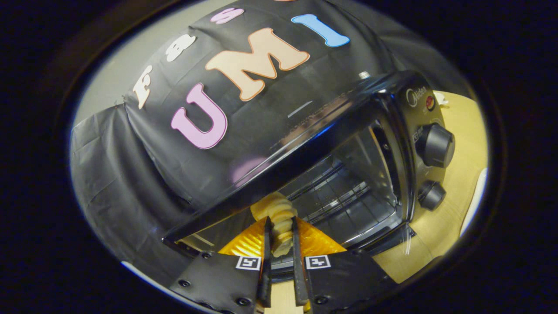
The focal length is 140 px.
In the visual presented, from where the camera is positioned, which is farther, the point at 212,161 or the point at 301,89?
the point at 212,161

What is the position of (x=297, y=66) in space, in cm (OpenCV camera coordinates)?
(5.9, -45.1, 45.0)

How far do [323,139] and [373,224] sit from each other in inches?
6.79

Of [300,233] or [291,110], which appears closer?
[300,233]

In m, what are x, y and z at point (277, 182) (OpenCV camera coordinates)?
(-0.003, 0.013, 0.078)

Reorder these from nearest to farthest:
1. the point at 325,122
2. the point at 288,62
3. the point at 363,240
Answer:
the point at 325,122, the point at 363,240, the point at 288,62

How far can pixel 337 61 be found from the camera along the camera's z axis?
429 millimetres

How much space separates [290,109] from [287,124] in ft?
0.244

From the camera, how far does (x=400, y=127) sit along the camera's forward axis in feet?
0.206

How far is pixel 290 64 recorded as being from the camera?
0.446m

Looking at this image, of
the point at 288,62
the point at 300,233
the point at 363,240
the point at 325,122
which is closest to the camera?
the point at 325,122

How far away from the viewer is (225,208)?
8.6 cm

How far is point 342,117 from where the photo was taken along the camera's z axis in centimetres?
6.7

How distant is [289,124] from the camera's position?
0.574m

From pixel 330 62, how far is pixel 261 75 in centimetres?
30.4

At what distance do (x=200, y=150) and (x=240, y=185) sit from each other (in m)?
0.686

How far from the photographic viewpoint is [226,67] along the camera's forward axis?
44.5cm

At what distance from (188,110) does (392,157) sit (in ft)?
2.520

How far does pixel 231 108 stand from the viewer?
0.542 metres

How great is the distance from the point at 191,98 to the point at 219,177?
0.493m

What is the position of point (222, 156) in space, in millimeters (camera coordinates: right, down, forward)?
(-291, -33, 652)

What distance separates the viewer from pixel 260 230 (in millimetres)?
100

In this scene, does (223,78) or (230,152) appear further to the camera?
(230,152)
